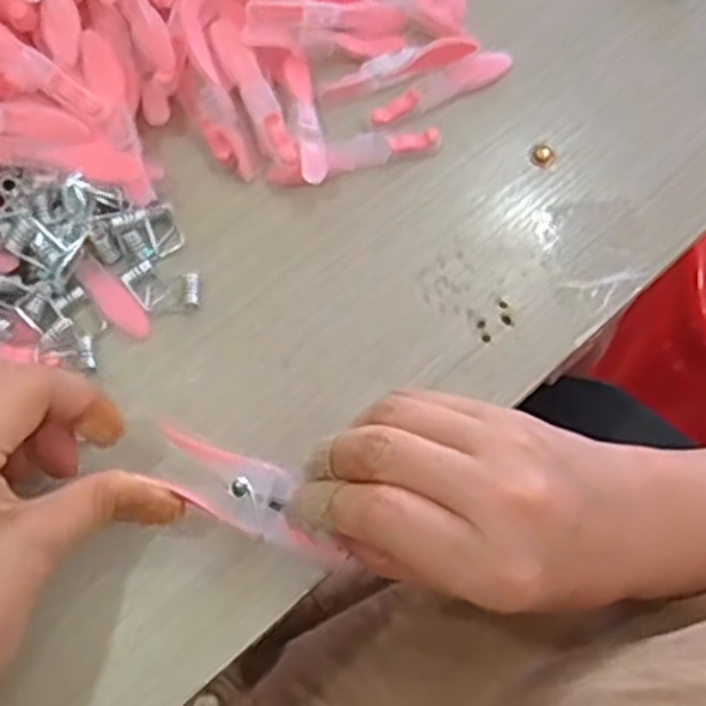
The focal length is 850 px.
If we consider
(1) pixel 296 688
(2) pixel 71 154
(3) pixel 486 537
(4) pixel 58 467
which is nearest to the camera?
(3) pixel 486 537

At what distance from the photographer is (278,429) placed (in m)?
0.329

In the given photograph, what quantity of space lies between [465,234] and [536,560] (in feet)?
0.491

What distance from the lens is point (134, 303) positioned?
34.3 centimetres

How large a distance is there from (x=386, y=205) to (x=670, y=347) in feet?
1.340

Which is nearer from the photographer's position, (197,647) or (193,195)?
(197,647)

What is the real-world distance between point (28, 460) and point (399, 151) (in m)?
0.193

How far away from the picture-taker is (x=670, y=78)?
1.273ft

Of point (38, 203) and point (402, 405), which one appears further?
point (38, 203)

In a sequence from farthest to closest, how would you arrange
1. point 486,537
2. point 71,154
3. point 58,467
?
point 71,154
point 58,467
point 486,537

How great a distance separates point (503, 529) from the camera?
0.842ft

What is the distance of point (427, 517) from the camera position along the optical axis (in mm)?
257

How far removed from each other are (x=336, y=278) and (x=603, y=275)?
0.369ft

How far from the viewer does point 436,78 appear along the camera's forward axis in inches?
14.63

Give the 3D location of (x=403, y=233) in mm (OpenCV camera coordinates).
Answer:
(22, -51, 357)

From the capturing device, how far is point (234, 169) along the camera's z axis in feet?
1.184

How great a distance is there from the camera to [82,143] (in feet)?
1.121

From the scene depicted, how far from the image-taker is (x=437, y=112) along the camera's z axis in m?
0.374

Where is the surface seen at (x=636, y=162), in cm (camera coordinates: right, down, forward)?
(12.6, -8.5, 36.9)

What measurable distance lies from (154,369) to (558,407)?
228 mm

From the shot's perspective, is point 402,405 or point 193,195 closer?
point 402,405

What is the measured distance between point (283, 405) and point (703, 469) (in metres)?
0.158

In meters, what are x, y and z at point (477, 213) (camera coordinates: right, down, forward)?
(0.053, -0.060, 0.359)
